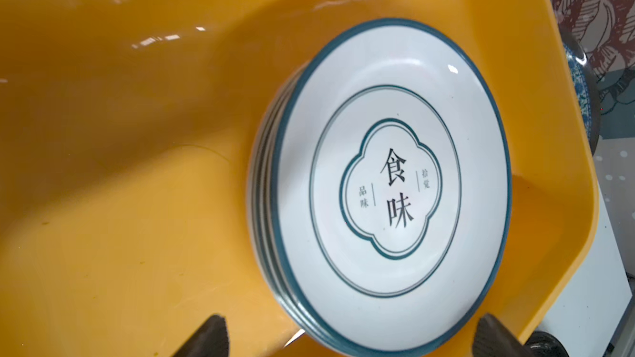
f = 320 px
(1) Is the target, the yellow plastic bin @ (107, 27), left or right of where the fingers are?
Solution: Left
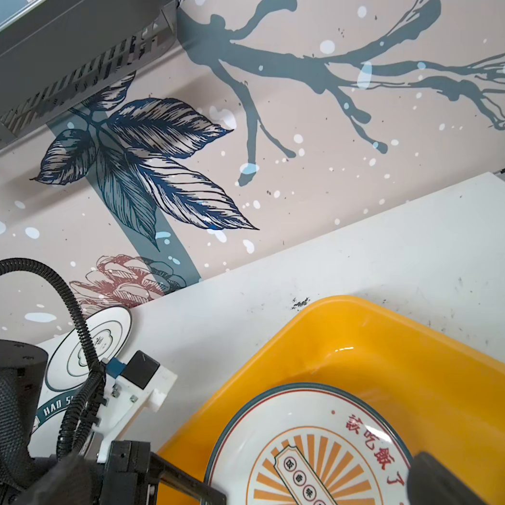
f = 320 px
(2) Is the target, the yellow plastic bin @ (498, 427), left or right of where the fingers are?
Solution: Right
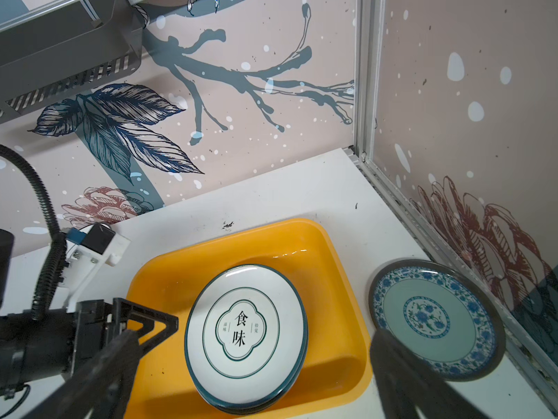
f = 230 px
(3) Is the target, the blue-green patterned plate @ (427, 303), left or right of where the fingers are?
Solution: Right
